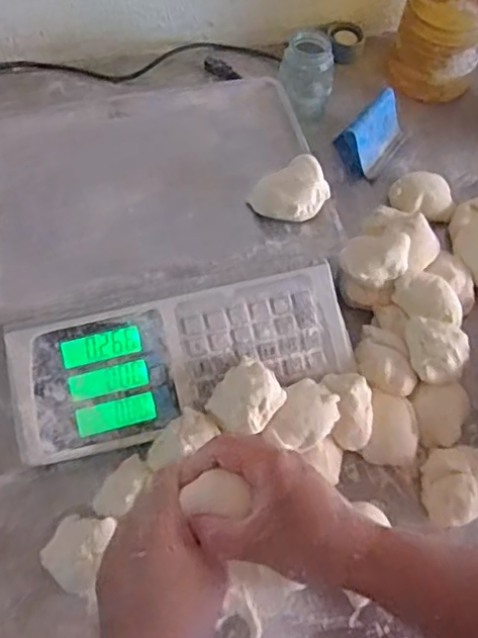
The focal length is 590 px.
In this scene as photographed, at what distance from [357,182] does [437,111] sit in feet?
0.644

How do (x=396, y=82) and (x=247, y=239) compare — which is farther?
(x=396, y=82)

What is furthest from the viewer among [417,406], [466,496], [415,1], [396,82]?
[396,82]

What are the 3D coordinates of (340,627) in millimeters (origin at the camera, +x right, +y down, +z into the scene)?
(84, 249, 521)

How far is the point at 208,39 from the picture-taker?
0.808 m

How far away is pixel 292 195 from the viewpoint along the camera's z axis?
549mm

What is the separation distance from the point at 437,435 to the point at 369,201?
0.294 m

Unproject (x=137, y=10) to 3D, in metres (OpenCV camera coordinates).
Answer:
(-0.135, -0.410, 0.751)

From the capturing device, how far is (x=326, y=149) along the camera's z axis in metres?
0.749

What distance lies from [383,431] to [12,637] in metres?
0.346

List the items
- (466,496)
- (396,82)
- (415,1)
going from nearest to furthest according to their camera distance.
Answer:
(466,496), (415,1), (396,82)

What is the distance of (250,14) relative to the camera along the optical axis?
0.784 meters

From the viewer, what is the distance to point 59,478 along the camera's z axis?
0.570 metres

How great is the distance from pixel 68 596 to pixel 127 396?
0.159m

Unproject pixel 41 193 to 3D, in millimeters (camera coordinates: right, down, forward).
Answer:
(-191, -123, 575)

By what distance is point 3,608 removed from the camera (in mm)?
518

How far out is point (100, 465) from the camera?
57.0 cm

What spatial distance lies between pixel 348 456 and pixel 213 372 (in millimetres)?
151

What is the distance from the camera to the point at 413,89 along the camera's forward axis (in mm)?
788

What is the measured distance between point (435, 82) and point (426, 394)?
17.11 inches

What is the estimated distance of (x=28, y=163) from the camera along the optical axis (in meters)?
0.588

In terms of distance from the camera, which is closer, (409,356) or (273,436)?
(273,436)

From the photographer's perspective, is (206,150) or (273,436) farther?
(206,150)
